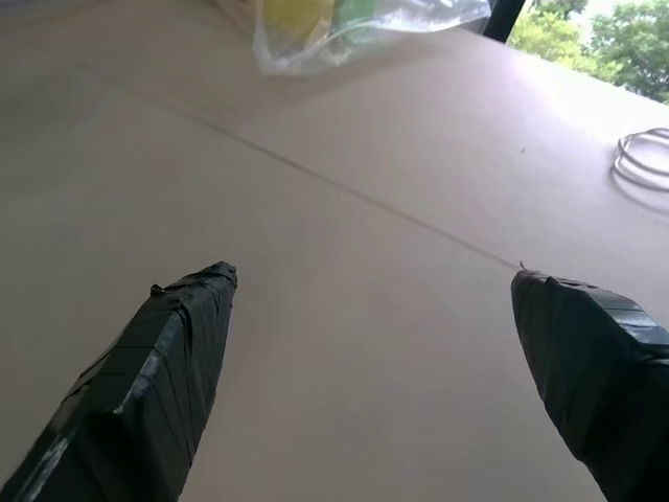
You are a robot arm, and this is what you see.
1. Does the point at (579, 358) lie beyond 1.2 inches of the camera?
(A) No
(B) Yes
(B)
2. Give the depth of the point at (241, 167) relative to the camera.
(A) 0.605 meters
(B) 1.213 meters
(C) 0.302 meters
(C)
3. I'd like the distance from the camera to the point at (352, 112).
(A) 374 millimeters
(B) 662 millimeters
(A)
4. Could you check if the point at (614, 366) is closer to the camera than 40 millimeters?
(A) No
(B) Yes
(A)
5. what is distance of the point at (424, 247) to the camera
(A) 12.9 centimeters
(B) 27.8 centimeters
(B)
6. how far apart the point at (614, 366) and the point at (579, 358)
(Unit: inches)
0.3 inches
